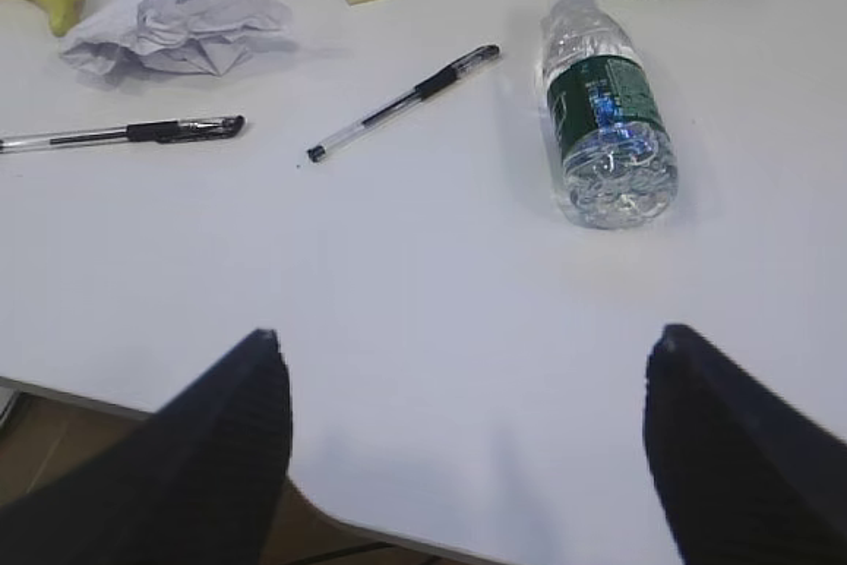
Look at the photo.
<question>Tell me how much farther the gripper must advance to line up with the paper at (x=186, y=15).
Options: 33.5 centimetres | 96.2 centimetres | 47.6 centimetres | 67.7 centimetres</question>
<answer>33.5 centimetres</answer>
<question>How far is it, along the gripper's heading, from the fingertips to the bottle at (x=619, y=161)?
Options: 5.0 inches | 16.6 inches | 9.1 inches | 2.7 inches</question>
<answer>9.1 inches</answer>
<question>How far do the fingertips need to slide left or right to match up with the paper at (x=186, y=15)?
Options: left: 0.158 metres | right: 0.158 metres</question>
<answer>left: 0.158 metres</answer>
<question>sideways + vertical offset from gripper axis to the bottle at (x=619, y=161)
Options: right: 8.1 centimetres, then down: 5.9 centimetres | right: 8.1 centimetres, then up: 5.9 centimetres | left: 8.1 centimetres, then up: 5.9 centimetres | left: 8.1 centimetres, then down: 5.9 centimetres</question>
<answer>right: 8.1 centimetres, then down: 5.9 centimetres</answer>
